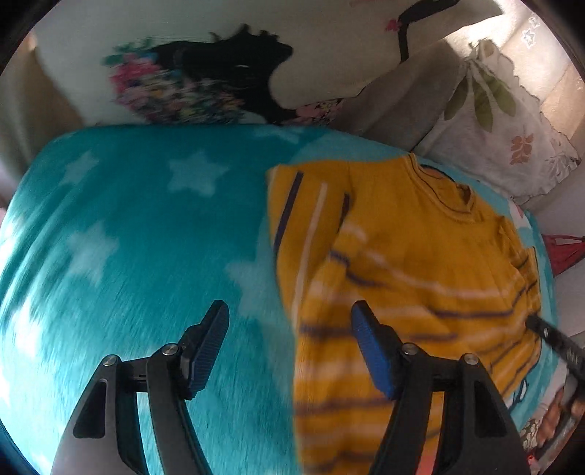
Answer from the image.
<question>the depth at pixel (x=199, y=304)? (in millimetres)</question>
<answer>137 mm</answer>
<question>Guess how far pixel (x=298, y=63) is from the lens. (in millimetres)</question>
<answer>126 mm</answer>
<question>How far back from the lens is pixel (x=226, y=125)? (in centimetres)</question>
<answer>20.8 cm</answer>
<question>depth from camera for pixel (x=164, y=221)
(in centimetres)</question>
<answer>15.4 cm</answer>
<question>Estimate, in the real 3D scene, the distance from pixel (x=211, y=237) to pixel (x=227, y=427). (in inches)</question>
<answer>5.3 in</answer>
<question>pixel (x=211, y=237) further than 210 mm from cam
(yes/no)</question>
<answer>no</answer>
